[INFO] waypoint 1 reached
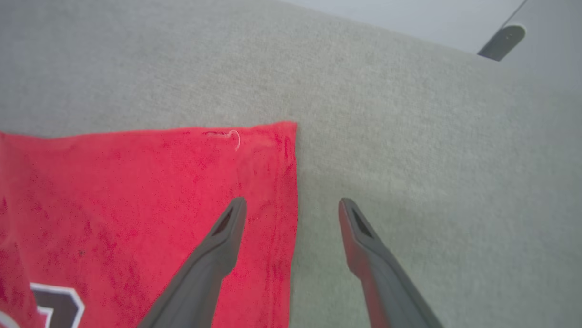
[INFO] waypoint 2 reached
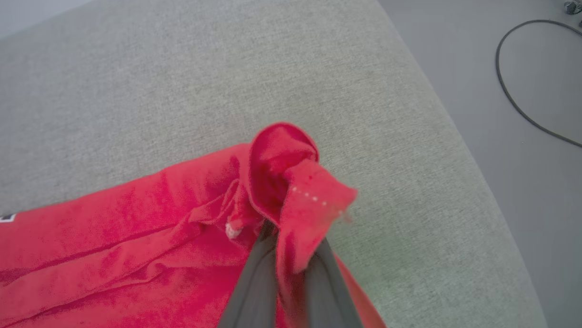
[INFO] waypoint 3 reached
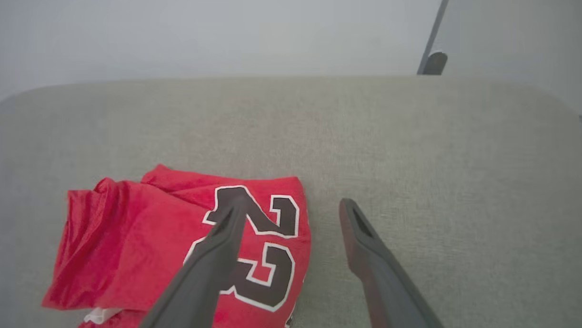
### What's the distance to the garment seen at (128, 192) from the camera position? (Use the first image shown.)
Approximately 19.5 centimetres.

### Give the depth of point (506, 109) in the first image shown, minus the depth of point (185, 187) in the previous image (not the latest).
8.2 centimetres.

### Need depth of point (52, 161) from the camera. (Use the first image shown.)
Approximately 20.1 centimetres.

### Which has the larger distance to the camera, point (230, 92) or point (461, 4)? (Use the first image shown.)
Point (461, 4).

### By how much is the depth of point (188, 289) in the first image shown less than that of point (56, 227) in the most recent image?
19.9 centimetres.

